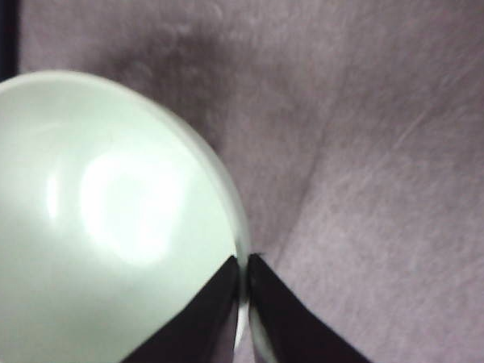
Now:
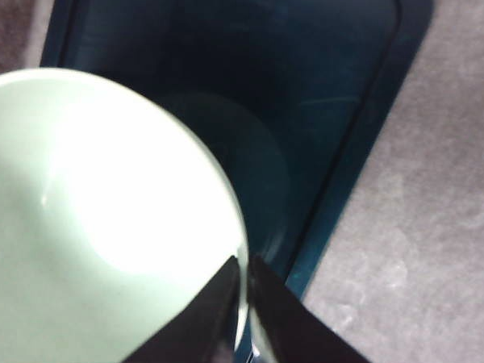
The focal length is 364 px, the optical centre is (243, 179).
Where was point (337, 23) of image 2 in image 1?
out of view
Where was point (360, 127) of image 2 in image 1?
out of view
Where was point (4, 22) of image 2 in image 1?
out of view
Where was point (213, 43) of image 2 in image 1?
out of view
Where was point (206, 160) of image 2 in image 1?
moved
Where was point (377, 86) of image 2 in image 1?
out of view
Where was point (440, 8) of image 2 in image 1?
out of view
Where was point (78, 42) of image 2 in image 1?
out of view
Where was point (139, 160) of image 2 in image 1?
out of view
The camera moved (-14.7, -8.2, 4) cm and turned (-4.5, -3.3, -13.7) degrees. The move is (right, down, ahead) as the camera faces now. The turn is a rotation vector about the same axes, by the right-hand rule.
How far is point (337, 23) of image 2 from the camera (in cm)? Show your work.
Match in image 1: out of view, so can't triangulate
Depth by eye ≈ 14.9 cm
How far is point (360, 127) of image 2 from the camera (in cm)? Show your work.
Match in image 1: out of view, so can't triangulate
Depth by eye ≈ 15.3 cm
